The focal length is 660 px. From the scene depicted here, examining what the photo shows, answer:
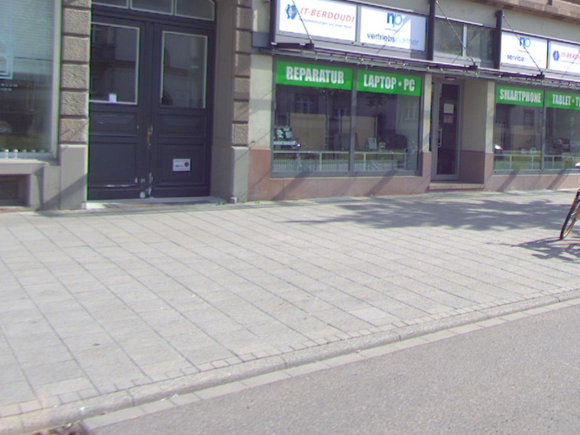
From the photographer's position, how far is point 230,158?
11.6 metres

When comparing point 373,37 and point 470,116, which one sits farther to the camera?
point 470,116

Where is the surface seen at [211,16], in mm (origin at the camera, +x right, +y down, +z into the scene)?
(-1400, -3497, 12065)

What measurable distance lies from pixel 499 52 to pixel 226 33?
644 cm

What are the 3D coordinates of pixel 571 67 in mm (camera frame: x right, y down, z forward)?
(7135, -3622, 15697)

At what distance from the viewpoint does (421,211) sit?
36.7 ft

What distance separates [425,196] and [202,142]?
4.53 metres

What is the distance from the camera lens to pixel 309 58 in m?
12.1

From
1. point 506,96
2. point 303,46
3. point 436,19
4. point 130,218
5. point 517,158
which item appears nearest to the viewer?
point 130,218

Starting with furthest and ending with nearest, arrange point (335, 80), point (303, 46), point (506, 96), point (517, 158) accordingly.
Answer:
1. point (517, 158)
2. point (506, 96)
3. point (335, 80)
4. point (303, 46)

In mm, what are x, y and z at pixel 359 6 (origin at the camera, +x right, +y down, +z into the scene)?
(1326, -3887, 12383)

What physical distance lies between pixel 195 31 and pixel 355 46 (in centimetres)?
295

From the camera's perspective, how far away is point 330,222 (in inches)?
387

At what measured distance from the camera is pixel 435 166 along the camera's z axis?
48.9 ft

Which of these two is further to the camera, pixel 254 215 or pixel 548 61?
pixel 548 61

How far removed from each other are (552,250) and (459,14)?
24.1 ft

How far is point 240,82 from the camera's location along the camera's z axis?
11.5 metres

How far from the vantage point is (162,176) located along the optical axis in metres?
11.9

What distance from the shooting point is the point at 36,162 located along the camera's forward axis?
1018 centimetres

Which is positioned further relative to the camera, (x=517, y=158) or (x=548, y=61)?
(x=517, y=158)

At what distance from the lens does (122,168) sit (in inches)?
455

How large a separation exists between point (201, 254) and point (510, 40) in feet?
33.1

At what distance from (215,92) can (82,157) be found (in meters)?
2.68
